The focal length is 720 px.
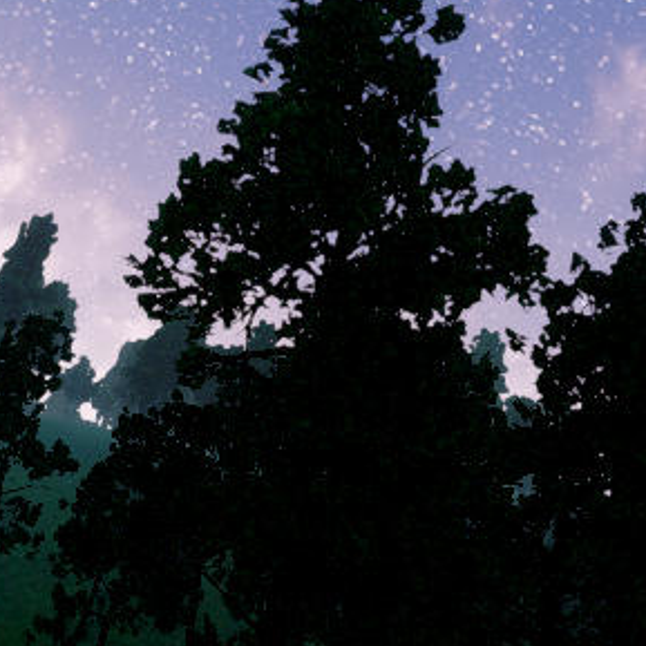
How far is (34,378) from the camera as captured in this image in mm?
61751

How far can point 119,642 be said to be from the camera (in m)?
72.4

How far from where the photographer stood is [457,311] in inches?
1120

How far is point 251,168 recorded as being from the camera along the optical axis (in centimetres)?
2959
